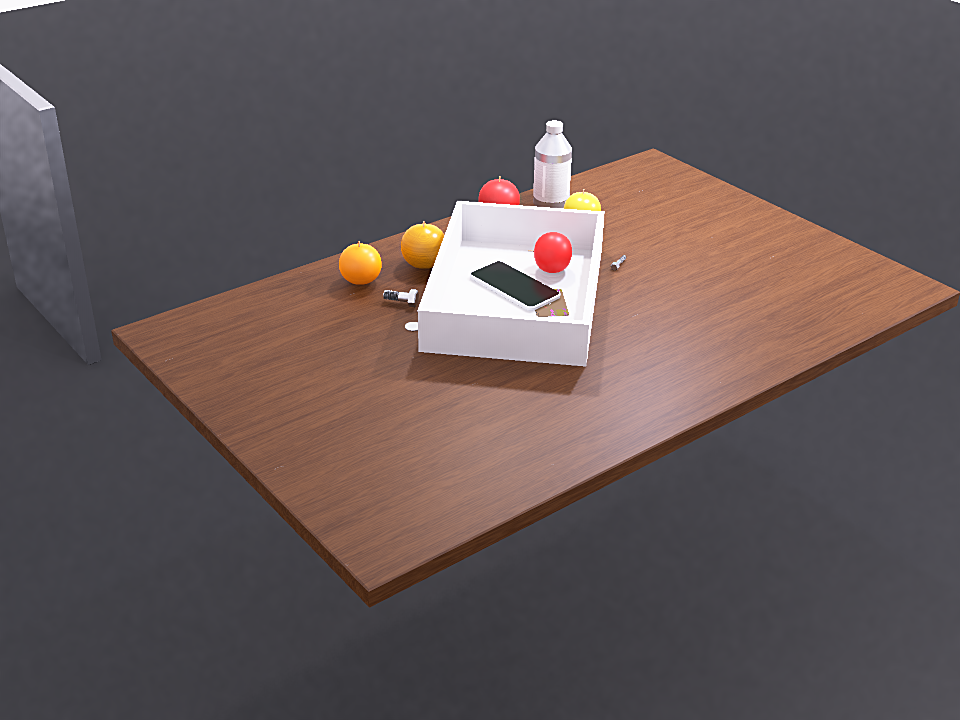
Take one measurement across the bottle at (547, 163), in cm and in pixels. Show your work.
True size ~ 6.6 cm
Edges: (534, 163), (570, 165)
Size in the image = sqrt((570 - 534)**2 + (165 - 163)**2) = 36 px
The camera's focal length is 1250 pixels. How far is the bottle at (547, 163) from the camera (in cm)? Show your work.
Depth = focal length * true size / size in the image = 1250 * 6.6 / 36 = 229.2 cm
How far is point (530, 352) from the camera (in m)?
1.912
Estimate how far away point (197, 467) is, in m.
3.058
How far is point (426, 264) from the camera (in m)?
2.130
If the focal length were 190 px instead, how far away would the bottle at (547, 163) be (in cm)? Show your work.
Depth = focal length * true size / size in the image = 190 * 6.6 / 36 = 34.8 cm
